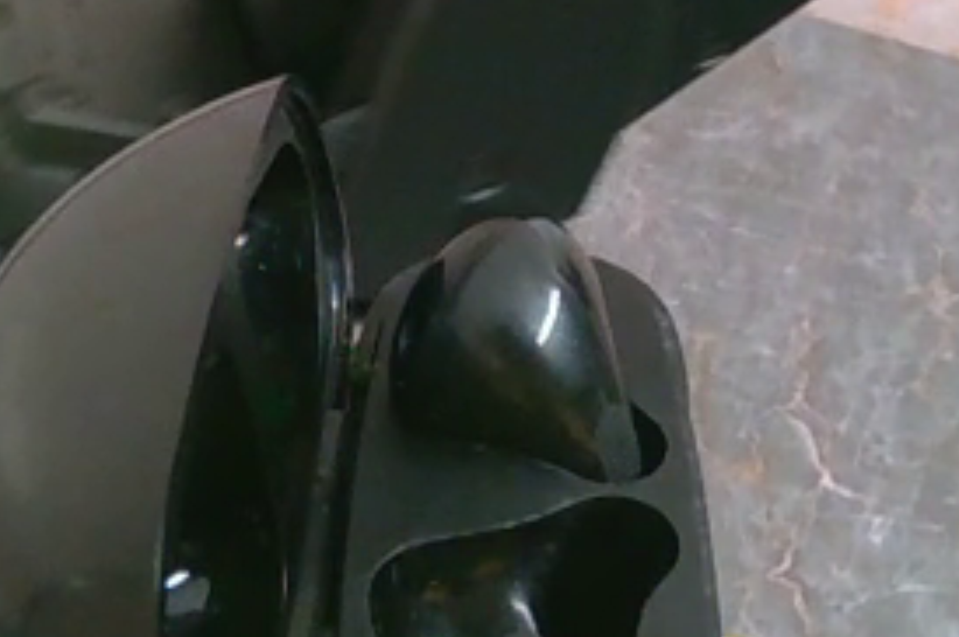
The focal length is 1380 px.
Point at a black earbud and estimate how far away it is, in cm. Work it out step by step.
Location: (502, 351)
Endpoints: (405, 307), (618, 364)
Size in the image = sqrt((618 - 405)**2 + (364 - 307)**2) = 220 px
Actual size ~ 1.3 cm
Distance = focal length * actual size / size in the image = 1380 * 1.3 / 220 = 8.2 cm
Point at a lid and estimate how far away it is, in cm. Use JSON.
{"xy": [145, 369], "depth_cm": 6.0}
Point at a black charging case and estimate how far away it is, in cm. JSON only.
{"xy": [190, 512], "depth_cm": 6.0}
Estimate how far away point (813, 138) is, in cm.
65.3
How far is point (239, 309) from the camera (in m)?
0.069
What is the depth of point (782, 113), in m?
0.670
